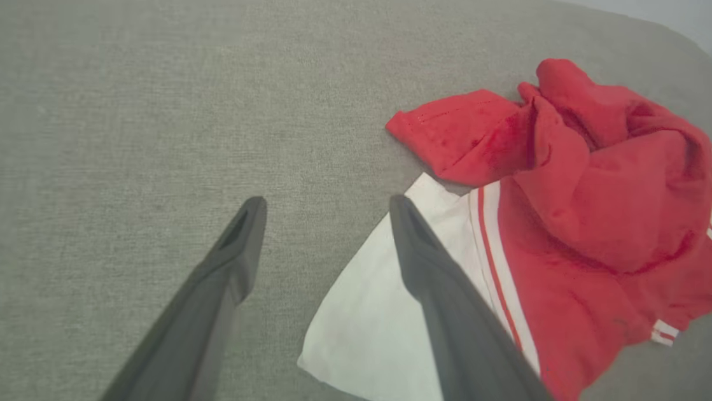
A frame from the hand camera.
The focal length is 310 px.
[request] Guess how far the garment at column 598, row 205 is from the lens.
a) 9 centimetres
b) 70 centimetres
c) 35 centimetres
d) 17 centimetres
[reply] d
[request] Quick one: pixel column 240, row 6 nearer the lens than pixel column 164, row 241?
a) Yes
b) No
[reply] b
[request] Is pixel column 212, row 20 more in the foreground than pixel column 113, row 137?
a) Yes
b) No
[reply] b
